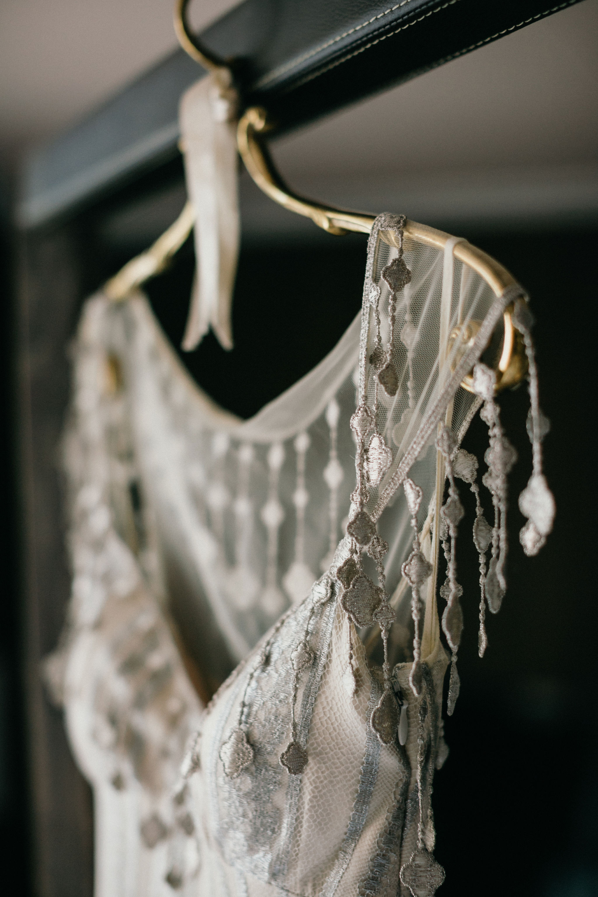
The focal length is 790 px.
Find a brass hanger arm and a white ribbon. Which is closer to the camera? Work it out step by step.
Brass hanger arm: at (347, 217), depth: about 39.4 cm
White ribbon: at (212, 204), depth: about 46.8 cm
Comparison: 39.4 < 46.8
Closer to the camera: brass hanger arm
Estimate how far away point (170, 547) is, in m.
0.607
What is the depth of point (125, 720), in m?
0.554
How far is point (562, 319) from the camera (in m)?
0.646
